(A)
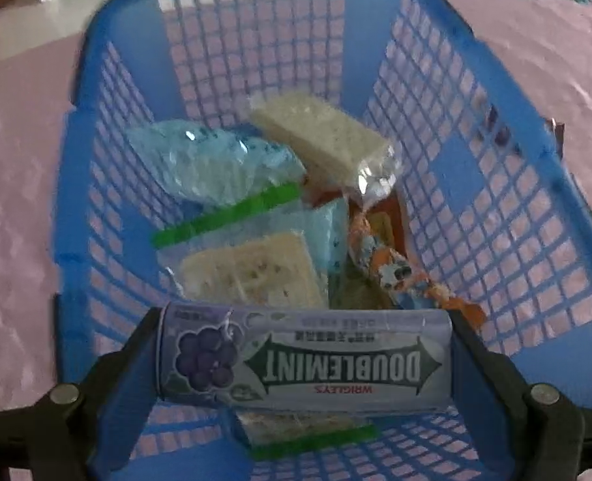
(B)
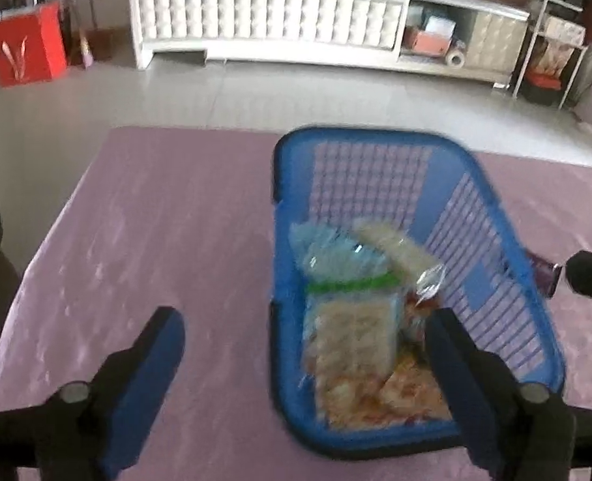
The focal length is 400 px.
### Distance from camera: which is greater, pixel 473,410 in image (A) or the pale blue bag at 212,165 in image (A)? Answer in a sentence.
That would be the pale blue bag at 212,165 in image (A).

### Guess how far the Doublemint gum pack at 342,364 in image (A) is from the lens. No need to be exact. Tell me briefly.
About 10 cm from the camera.

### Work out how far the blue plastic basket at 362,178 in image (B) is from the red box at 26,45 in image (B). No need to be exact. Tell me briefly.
Around 173 cm, point to point.

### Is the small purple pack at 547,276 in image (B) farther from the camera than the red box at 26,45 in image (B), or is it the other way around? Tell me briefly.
Looks like the red box.

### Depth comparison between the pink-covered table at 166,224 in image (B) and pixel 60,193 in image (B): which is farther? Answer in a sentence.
Pixel 60,193 in image (B) is deeper.

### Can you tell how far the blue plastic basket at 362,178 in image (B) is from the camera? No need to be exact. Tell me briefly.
Roughly 37 cm.

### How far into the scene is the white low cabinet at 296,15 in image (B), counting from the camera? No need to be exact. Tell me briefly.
Looks like 139 cm.

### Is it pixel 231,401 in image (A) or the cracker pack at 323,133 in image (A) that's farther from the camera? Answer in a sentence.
The cracker pack at 323,133 in image (A) lies farther out.

